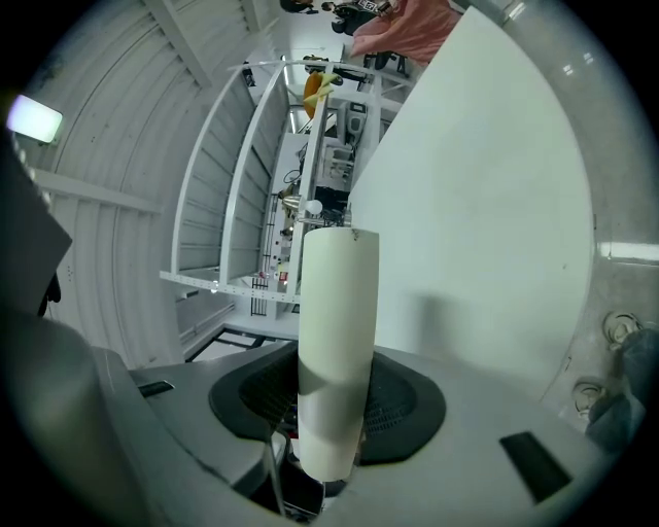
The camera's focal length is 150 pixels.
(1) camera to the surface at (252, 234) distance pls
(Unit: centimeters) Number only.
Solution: 116.8
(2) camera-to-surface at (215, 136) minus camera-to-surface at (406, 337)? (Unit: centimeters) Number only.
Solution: 68.3
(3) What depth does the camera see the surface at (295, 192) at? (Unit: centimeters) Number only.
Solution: 108.9
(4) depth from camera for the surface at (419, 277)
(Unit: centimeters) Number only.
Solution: 16.9
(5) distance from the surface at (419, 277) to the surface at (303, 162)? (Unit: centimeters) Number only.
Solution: 95.1
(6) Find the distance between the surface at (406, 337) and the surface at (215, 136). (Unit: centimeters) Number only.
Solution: 163.6
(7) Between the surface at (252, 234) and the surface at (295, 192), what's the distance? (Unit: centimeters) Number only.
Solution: 47.0
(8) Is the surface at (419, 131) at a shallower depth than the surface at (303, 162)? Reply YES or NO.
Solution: YES.
